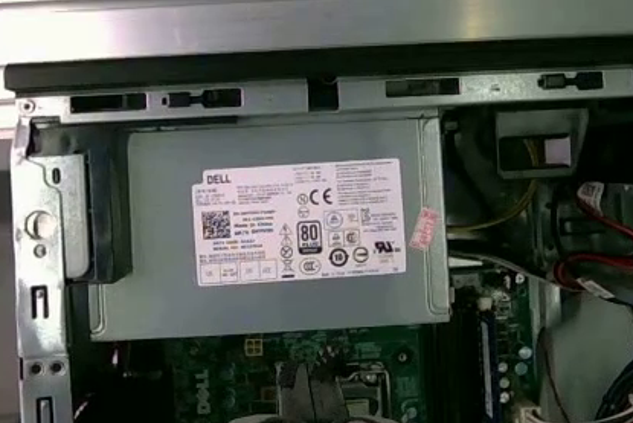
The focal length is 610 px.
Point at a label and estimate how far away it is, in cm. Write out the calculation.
Position in the image: (293, 220)
Edges: (194, 229), (401, 215)
Apparent size = √((401 - 194)² + (229 - 215)²) = 207 px
True size ≈ 7.7 cm
Depth = focal length × true size / apparent size = 610 × 7.7 / 207 = 22.7 cm
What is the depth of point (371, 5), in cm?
38.7
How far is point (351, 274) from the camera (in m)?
0.223
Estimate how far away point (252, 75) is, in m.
0.212
